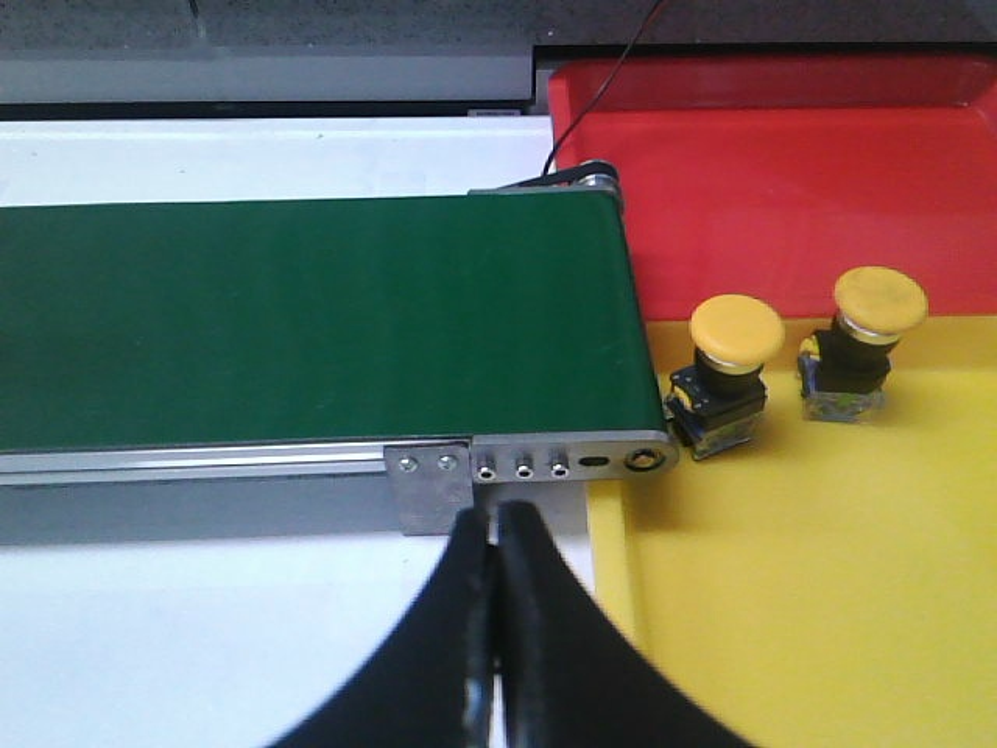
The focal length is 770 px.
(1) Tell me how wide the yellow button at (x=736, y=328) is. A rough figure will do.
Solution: 4 centimetres.
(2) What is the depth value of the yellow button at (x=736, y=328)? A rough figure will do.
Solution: 32 centimetres.
